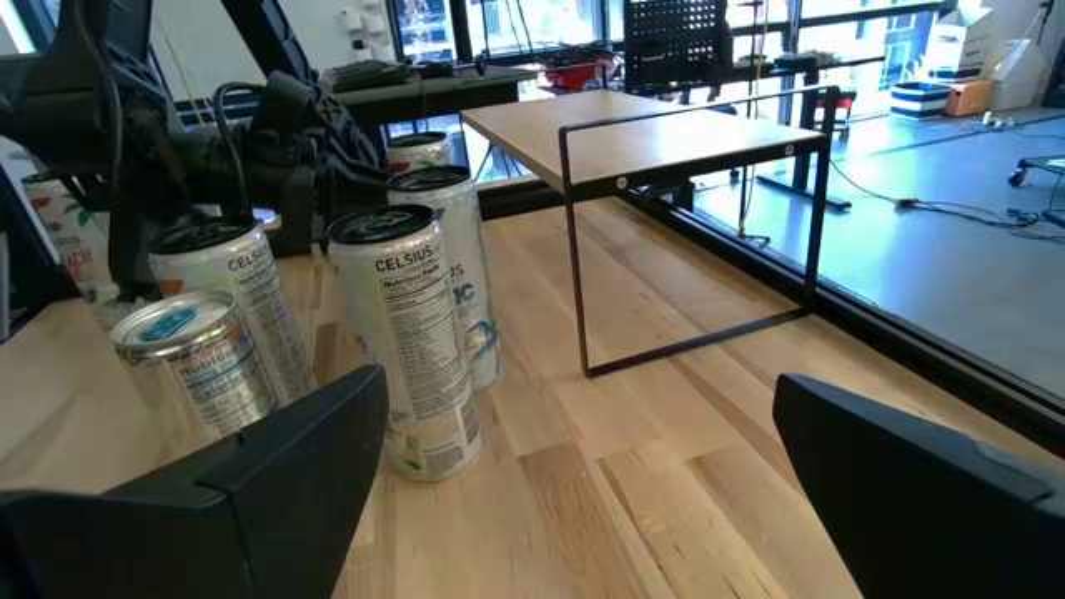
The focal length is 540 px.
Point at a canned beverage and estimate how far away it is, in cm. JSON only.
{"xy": [183, 341], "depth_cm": 23.3}
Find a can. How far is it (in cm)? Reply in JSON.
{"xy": [386, 240], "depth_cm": 25.3}
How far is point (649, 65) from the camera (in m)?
2.273
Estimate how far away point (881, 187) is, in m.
3.259
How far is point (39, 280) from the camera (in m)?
0.617
